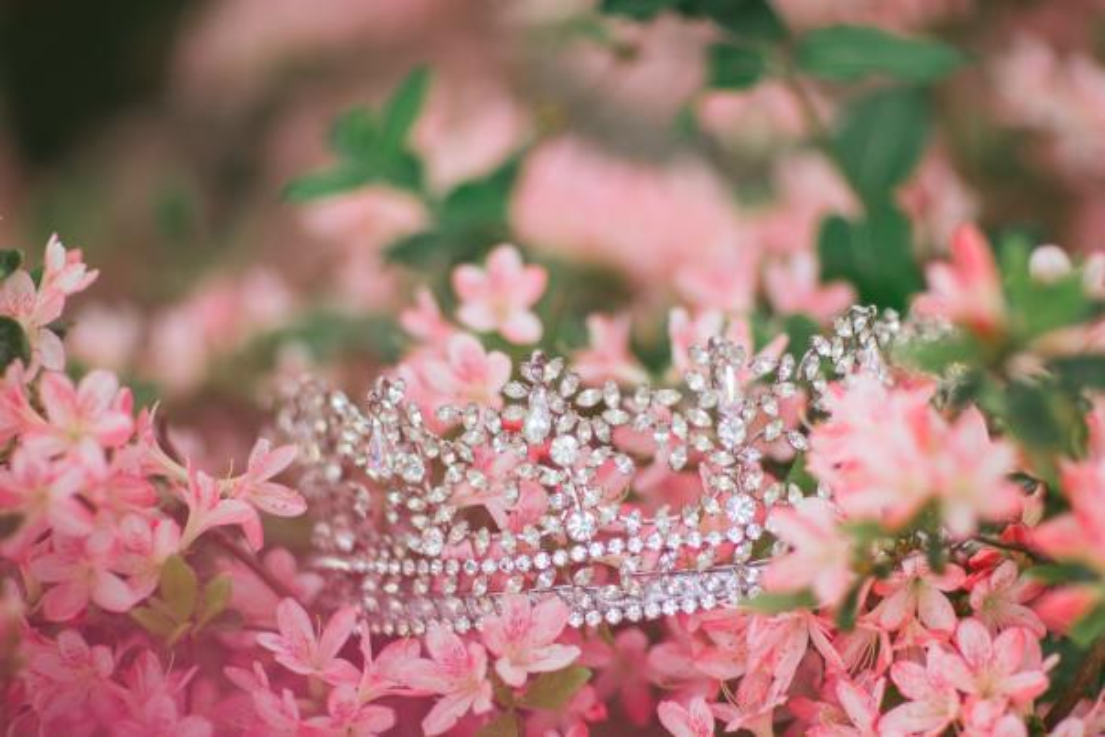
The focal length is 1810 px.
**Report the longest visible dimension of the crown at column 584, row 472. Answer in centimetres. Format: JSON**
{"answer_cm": 14.9}

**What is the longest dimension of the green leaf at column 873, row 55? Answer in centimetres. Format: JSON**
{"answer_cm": 5.0}

